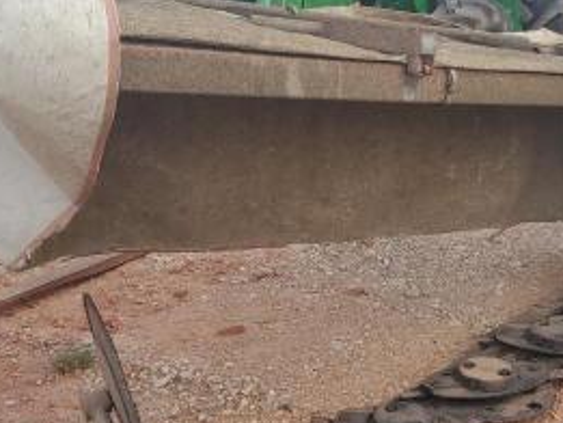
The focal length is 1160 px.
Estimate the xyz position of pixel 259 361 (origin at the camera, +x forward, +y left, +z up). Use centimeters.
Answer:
(427, 8, -55)

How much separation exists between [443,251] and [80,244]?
2785mm

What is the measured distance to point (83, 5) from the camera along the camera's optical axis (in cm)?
224

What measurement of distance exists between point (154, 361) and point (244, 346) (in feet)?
1.12

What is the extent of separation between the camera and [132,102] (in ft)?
8.81

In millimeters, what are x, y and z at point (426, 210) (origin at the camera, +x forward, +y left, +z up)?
(3393, -425, 3)

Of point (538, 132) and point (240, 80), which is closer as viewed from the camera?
point (240, 80)

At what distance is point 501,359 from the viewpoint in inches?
154

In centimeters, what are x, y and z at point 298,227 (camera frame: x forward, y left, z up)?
(310, -5, -4)

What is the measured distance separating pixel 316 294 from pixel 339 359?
2.17 ft

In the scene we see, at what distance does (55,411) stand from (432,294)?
165 centimetres

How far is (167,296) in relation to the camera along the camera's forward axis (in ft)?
16.4

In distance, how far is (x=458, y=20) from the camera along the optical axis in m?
5.76

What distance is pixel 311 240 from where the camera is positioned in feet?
10.3

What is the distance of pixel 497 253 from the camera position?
526 cm

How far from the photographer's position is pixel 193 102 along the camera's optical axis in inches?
110

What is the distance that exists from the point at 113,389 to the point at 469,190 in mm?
1243

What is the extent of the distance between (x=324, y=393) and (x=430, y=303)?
0.92m

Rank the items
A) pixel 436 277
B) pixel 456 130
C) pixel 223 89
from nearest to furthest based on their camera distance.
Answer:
pixel 223 89
pixel 456 130
pixel 436 277

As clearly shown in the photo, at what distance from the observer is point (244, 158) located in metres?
2.93

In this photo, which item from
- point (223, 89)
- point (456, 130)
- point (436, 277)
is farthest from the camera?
point (436, 277)

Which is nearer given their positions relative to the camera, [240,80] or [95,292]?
[240,80]

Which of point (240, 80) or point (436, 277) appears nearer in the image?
point (240, 80)
